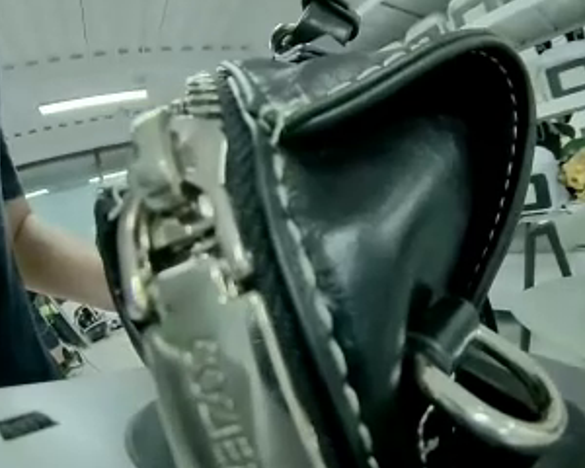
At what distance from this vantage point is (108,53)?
2.681 meters

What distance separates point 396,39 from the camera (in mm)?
1708

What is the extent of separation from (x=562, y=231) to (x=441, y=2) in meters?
1.485

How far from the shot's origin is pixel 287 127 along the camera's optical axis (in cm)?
9.3

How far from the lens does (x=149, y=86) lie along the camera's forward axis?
11.717ft

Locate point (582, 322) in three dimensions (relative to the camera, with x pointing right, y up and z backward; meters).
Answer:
(0.728, -0.265, -0.529)

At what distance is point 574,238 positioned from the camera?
709 millimetres

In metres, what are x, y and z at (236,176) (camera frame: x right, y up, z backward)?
(-0.018, 0.018, -0.092)

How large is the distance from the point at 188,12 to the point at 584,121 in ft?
10.985

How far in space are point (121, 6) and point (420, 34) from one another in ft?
8.331

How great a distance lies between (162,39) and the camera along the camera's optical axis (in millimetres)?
2740

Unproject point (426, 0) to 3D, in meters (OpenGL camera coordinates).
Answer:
(0.710, 1.337, -1.245)

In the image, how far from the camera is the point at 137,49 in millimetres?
2775

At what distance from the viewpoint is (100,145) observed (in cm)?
420.1

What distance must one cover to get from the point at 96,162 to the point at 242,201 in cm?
542.8

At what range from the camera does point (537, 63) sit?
2.830 feet
